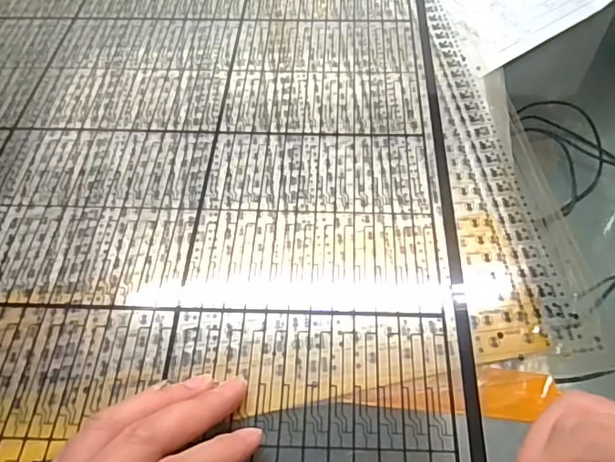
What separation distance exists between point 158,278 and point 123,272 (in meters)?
0.020

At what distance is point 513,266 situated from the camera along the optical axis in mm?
285

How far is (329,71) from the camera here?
37.5 cm

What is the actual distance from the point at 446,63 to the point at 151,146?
0.710 feet

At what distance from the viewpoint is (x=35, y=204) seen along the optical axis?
321mm

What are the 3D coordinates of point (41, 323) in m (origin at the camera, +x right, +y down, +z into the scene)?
(-0.134, 0.045, 0.283)

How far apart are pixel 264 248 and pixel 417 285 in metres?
0.085

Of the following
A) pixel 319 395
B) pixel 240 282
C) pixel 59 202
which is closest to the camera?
pixel 319 395

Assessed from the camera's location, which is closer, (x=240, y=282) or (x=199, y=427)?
(x=199, y=427)

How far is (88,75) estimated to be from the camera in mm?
383

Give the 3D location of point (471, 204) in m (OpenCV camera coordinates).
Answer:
(0.096, -0.016, 0.307)

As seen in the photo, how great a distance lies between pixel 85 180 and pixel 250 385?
0.163 metres

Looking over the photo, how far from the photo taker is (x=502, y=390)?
0.254 metres

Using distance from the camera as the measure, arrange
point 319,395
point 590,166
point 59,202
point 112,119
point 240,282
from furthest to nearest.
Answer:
1. point 590,166
2. point 112,119
3. point 59,202
4. point 240,282
5. point 319,395

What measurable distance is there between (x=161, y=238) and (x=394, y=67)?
0.665 feet

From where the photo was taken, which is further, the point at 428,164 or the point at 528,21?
the point at 528,21

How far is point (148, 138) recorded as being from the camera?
1.134 feet

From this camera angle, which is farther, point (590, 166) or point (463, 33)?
point (590, 166)

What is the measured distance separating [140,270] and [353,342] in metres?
0.120

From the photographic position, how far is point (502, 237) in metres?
0.295

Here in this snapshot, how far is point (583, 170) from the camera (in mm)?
517

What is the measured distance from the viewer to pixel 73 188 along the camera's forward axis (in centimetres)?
32.6

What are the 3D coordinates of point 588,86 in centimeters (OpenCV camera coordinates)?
(47.6, -24.6, 85.5)
